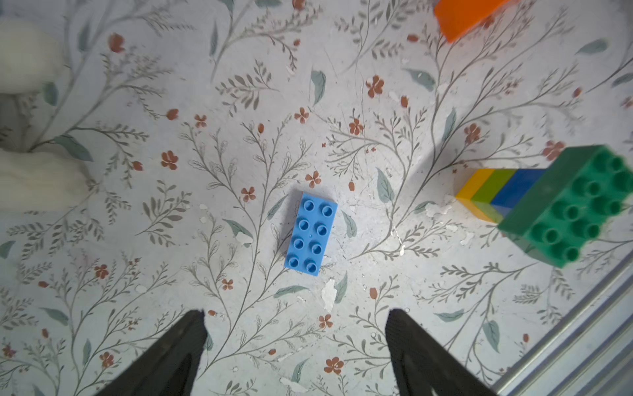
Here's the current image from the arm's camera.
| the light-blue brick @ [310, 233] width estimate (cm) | 3.2 |
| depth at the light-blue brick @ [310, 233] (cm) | 19.3 |
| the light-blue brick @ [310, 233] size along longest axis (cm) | 6.4 |
